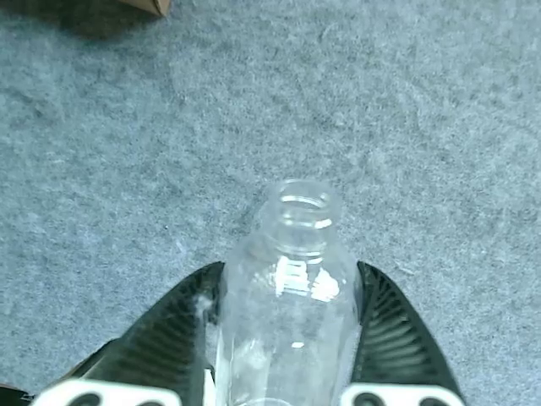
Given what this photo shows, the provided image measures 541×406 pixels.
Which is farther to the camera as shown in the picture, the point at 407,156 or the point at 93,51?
the point at 407,156

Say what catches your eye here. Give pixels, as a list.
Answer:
- clear open-necked bottle (295, 255)

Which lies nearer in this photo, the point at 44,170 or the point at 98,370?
the point at 98,370

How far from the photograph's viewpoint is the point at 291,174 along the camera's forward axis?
0.235 metres

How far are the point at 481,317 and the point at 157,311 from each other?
248mm

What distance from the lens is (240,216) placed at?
23.6 centimetres

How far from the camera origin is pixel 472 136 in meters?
0.244

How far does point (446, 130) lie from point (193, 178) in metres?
0.160

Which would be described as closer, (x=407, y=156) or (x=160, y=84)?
(x=160, y=84)

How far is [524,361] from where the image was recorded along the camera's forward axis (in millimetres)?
281

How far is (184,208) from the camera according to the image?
231 mm

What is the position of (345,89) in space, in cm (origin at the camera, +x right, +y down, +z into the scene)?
(3.9, -6.9, 23.0)

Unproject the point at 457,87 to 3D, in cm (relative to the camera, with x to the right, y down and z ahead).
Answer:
(11.0, -7.2, 23.7)

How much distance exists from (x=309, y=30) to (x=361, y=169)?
0.287 ft

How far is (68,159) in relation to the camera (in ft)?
0.717

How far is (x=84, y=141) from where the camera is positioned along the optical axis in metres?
0.218

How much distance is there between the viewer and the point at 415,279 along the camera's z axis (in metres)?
0.257

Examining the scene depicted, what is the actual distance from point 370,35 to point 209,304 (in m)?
0.189
